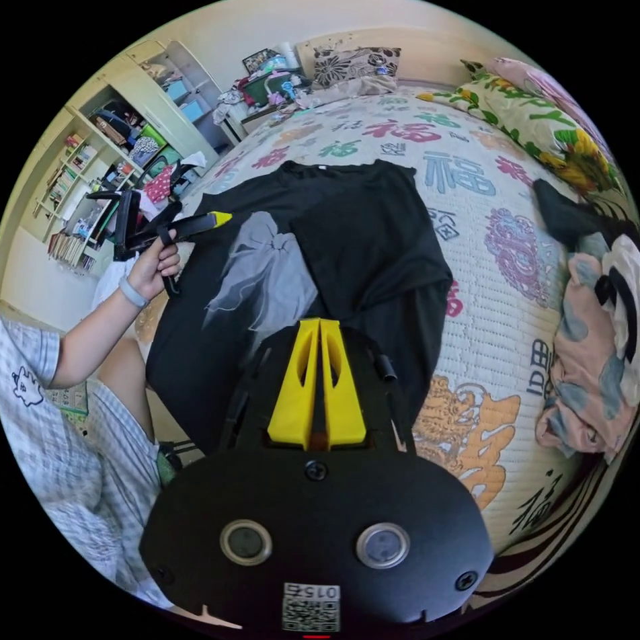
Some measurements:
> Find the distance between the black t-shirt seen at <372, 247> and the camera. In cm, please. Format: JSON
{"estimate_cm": 20.8}
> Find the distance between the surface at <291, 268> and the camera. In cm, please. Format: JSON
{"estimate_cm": 24.0}
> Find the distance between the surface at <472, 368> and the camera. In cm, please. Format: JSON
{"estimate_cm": 14.1}
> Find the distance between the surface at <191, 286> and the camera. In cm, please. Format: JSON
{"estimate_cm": 30.4}
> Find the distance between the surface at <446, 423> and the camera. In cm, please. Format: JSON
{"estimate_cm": 13.4}
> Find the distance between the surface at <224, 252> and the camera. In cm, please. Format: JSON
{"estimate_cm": 30.2}
